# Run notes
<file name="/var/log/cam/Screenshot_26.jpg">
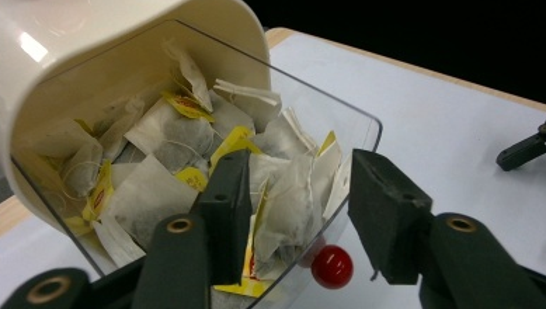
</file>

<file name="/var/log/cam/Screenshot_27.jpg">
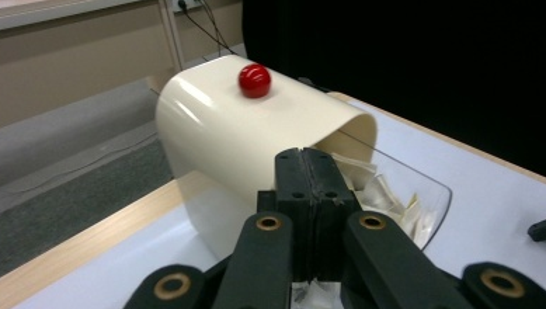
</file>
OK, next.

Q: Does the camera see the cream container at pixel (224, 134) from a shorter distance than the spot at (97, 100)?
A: yes
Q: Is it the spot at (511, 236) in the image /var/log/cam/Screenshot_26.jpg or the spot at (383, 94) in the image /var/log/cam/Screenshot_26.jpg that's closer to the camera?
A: That would be the spot at (511, 236) in the image /var/log/cam/Screenshot_26.jpg.
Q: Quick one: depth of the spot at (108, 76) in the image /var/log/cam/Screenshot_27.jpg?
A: Somewhere near 145.6 centimeters.
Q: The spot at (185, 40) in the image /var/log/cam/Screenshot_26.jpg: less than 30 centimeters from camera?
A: yes
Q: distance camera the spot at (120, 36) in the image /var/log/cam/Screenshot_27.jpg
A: About 140.6 centimeters.
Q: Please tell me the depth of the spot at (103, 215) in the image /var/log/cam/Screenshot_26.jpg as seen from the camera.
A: Depth: 14.7 centimeters.
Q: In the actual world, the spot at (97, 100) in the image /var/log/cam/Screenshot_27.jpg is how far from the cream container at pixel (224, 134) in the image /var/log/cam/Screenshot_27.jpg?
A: Roughly 223.6 centimeters.
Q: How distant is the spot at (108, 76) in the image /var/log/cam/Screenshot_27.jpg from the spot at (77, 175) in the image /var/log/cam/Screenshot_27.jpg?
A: ~51.9 centimeters
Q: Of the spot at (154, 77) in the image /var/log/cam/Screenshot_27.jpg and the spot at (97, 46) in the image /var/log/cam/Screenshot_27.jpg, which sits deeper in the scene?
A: Looks like the spot at (154, 77) in the image /var/log/cam/Screenshot_27.jpg.
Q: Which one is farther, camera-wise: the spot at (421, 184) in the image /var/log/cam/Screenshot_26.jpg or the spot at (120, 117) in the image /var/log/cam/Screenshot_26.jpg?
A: The spot at (421, 184) in the image /var/log/cam/Screenshot_26.jpg is more distant.
